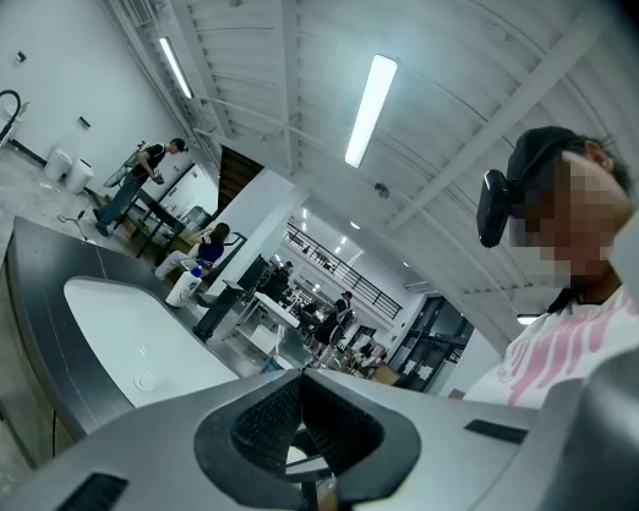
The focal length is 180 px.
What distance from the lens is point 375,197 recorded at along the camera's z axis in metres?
2.63

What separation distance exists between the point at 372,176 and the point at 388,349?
15.471 feet

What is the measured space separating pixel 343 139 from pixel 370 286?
371.4 cm

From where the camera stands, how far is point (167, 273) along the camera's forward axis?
6.591 ft

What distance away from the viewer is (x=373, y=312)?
4.81 m

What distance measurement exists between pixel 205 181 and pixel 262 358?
4765mm

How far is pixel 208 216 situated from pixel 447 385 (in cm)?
691.9

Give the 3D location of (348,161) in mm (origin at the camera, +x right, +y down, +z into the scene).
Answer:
(330, -1045, 1981)

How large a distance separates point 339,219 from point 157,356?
14.184 feet

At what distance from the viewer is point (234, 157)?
11.868 feet

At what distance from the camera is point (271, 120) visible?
2223 millimetres

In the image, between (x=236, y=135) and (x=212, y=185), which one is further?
(x=212, y=185)

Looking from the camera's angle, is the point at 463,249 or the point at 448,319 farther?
the point at 448,319

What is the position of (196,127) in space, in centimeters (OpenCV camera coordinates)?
(-264.5, -298.3, 324.3)

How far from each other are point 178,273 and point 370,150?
120.15 inches

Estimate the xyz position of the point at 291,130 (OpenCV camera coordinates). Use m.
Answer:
(-0.322, -1.646, 2.186)

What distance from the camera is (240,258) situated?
255.7 cm

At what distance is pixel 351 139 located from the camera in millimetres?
1706

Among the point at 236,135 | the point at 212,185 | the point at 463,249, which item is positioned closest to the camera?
the point at 463,249

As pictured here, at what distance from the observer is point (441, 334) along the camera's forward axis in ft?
15.65

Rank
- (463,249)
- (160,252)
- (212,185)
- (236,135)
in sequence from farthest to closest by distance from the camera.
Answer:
(212,185)
(236,135)
(160,252)
(463,249)

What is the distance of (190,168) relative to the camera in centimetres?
407.1
